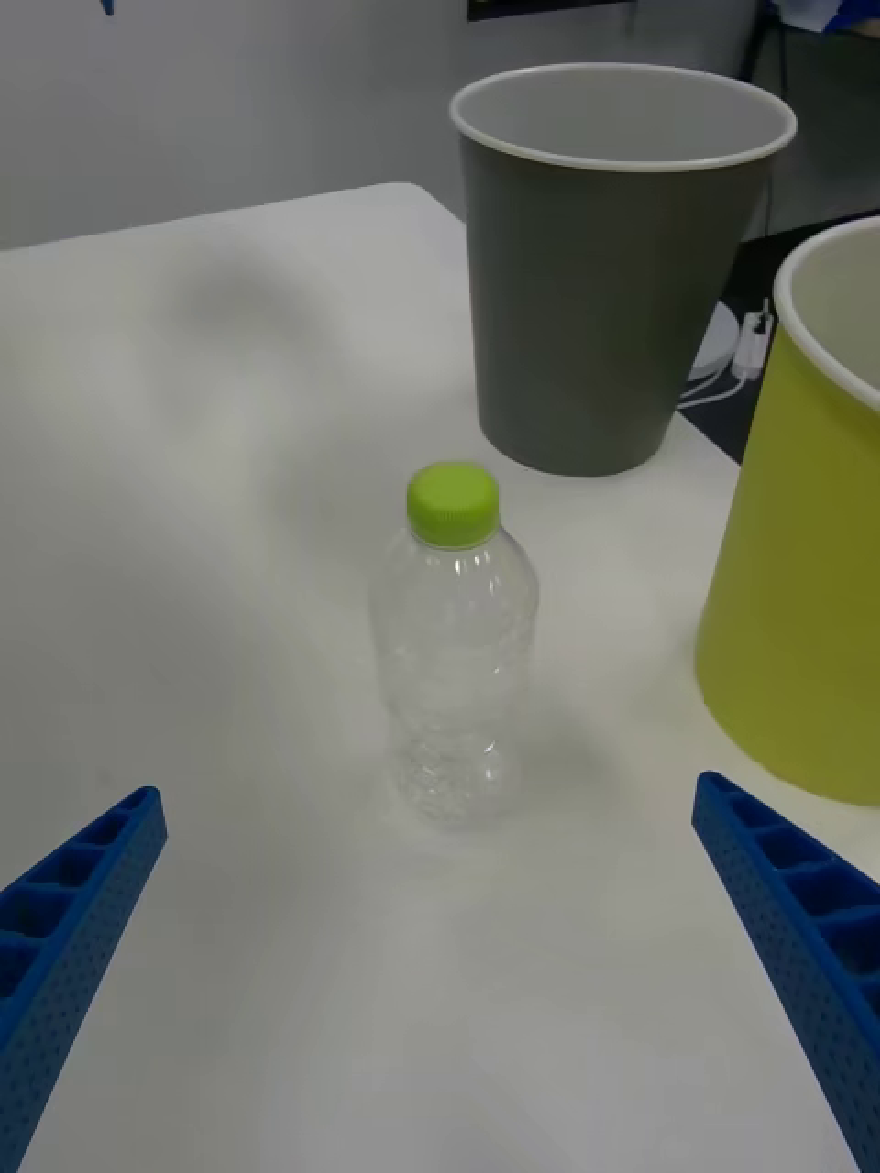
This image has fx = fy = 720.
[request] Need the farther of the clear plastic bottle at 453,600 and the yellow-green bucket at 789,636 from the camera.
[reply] The yellow-green bucket
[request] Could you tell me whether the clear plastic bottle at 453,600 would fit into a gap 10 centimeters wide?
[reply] Yes
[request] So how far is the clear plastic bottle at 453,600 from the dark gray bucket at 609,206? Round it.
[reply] 27 centimeters
